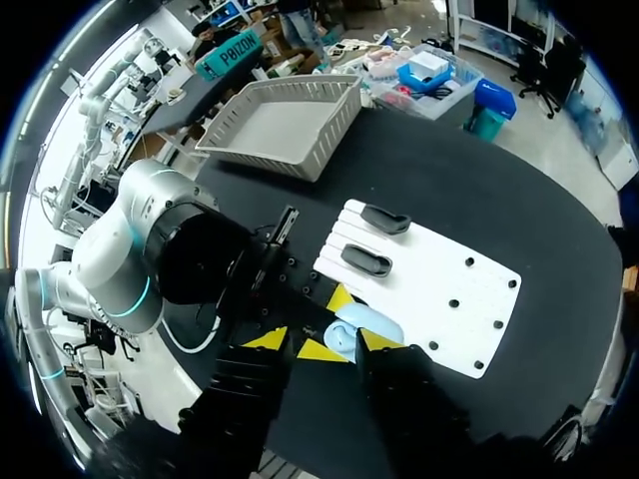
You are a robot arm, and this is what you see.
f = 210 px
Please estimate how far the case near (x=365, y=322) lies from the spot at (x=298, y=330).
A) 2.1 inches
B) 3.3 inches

A

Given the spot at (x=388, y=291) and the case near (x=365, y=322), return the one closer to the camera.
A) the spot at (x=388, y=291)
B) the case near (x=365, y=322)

B

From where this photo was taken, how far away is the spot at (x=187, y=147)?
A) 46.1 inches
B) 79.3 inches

B

